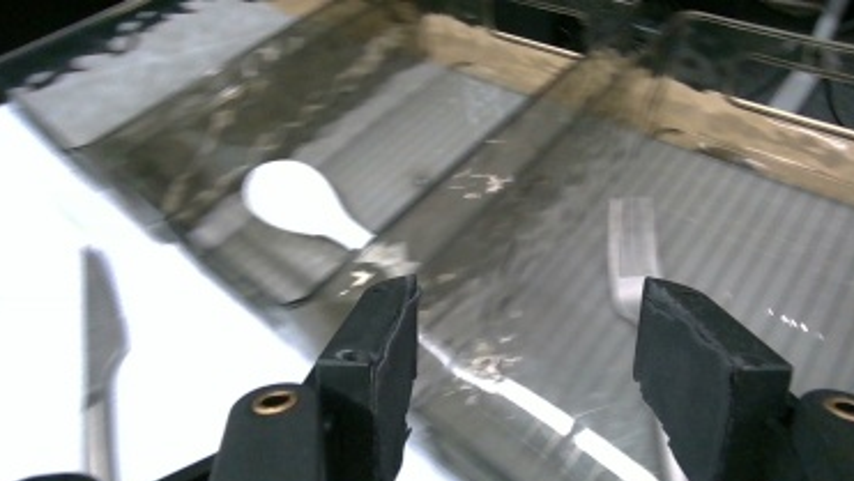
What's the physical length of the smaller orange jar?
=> I can't find the smaller orange jar in this picture.
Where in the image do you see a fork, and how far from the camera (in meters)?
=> 631,261, 0.264 m
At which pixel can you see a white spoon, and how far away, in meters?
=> 295,201, 0.301 m
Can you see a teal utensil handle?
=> nope
